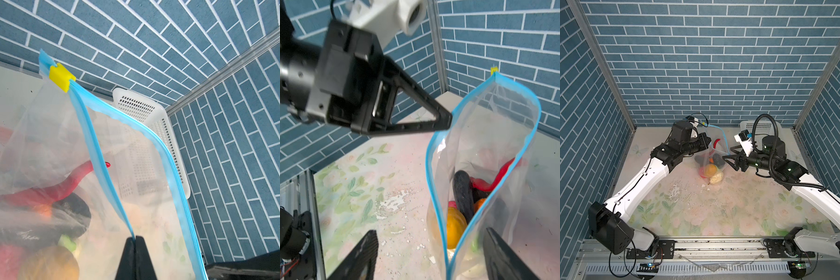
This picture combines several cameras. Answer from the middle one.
Question: How far back from the lens is the surface at column 469, row 77?
Answer: ~689 mm

Question: What's the depth to the surface at column 555, row 71?
Answer: ~412 mm

Question: How far would I have to move to get from the surface at column 555, row 71 to the surface at column 536, row 237 in a straight line?
Answer: ~396 mm

Question: What's the depth of the surface at column 318, row 49 in this frame?
Answer: ~126 mm

Question: between the surface at column 333, row 252 and the surface at column 372, row 74 which is further from camera
Answer: The surface at column 333, row 252

Question: Can you tell if the surface at column 310, row 50 is more than 80 mm away from the camera? Write 1 for yes and 0 for no.
Answer: 1

Question: Checking: how far is the surface at column 536, row 237 from my camera right now?
Answer: ~315 mm

